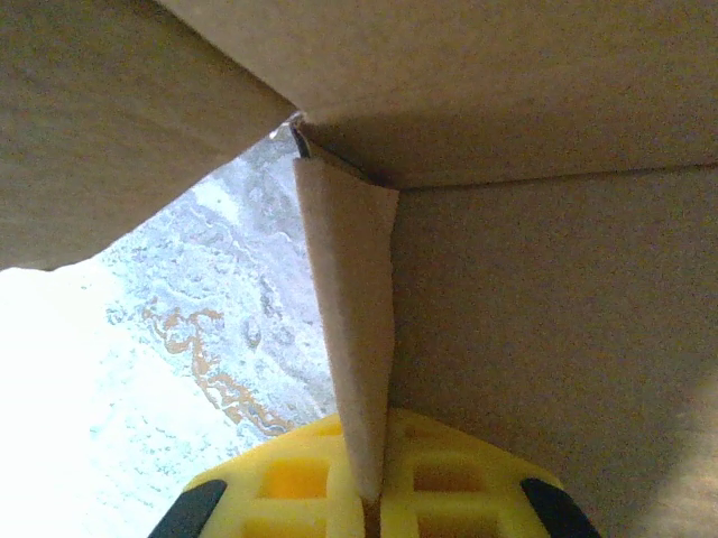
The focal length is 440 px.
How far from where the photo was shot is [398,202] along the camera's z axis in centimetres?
9.6

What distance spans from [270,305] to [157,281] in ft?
0.124

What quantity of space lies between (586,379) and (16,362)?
169 millimetres

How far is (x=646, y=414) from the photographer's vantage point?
0.081 metres

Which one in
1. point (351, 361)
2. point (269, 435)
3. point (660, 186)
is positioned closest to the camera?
point (351, 361)

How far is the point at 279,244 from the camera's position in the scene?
11.4 cm

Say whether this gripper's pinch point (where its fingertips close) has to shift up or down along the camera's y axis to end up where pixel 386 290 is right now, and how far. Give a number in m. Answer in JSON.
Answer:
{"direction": "up", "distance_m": 0.031}

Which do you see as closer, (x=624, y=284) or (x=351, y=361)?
(x=351, y=361)

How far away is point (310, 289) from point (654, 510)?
0.277ft

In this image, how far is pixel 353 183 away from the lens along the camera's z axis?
0.221 feet

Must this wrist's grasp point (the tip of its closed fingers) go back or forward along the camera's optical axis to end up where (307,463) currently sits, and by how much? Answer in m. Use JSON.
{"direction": "back", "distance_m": 0.023}

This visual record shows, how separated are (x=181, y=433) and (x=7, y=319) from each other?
0.078m

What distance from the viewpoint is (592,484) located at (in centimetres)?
8.5

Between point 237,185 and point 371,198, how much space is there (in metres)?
0.056

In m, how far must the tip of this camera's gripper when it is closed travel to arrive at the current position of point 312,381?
0.023

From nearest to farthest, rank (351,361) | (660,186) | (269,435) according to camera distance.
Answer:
1. (351,361)
2. (660,186)
3. (269,435)

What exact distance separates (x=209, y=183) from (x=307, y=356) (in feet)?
0.182

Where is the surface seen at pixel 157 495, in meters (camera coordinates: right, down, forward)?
(-0.059, 0.064, 0.124)

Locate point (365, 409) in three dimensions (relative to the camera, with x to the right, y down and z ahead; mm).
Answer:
(0, 20, 62)

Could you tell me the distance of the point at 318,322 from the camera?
11.0 centimetres

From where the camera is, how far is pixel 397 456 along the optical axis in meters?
0.070

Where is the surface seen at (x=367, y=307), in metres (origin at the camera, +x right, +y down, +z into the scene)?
(0.000, 0.006, 0.069)

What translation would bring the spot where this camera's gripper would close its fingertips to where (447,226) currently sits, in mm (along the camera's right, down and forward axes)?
(16, -44, 1)

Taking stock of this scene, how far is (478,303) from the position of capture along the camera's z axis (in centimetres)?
9.2

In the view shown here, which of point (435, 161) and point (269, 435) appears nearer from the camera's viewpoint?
point (435, 161)

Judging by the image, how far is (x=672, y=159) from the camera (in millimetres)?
76
